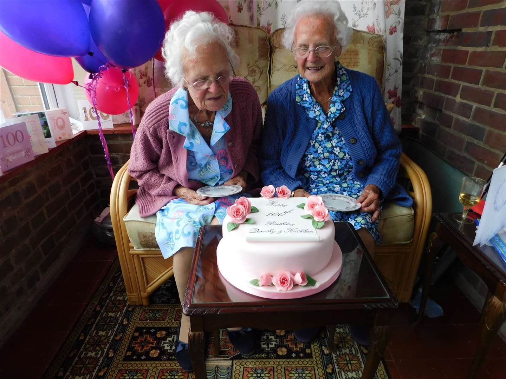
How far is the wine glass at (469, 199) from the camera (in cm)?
119.3
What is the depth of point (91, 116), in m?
2.129
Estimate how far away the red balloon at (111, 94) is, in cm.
167.1
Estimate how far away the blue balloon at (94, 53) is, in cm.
157.0
